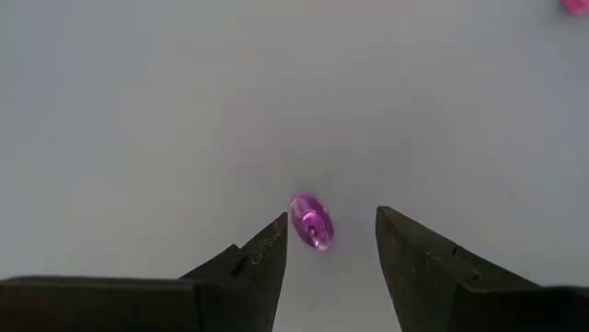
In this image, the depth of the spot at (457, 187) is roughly 0.12 meters.
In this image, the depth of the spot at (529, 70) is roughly 0.12 meters.
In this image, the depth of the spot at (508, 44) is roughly 0.12 meters.
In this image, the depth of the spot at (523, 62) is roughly 0.12 meters.
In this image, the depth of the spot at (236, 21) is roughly 0.12 meters.
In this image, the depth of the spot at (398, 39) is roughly 0.12 meters.
